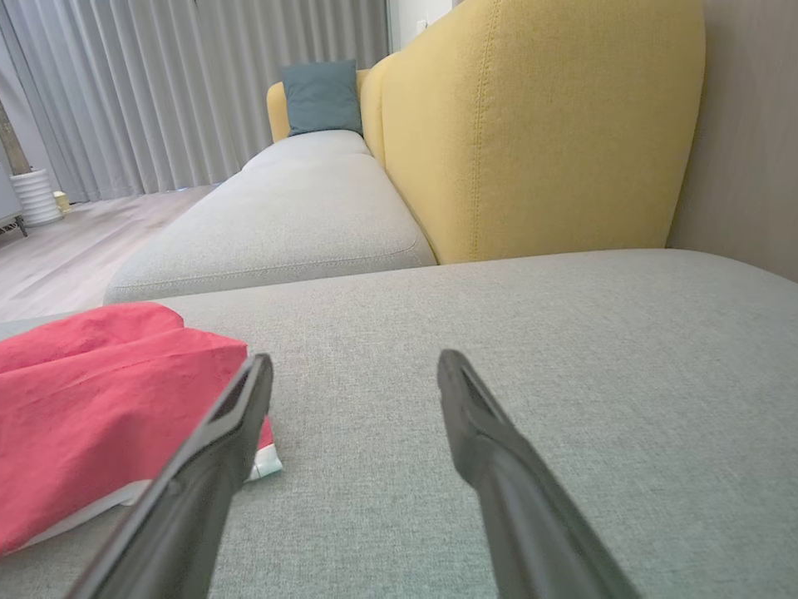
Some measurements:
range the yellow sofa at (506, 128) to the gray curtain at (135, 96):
3806 mm
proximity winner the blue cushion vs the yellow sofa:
the yellow sofa
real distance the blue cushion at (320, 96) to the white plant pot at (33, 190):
2168 mm
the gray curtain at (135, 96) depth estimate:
3304 mm
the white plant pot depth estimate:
2877 mm
